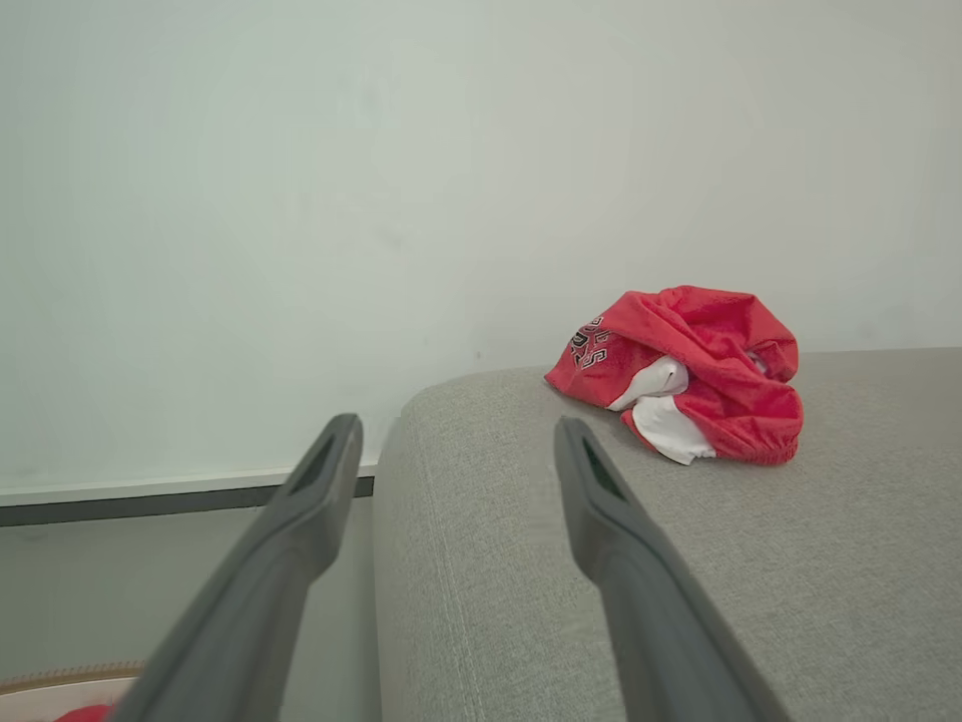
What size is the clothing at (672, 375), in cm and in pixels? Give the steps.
True span ~ 20.0 cm
Edges: (546, 375), (793, 375)
Apparent span = 793 - 546 = 247 px
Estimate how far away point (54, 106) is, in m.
0.524
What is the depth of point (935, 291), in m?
0.892
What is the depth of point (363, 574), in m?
0.710
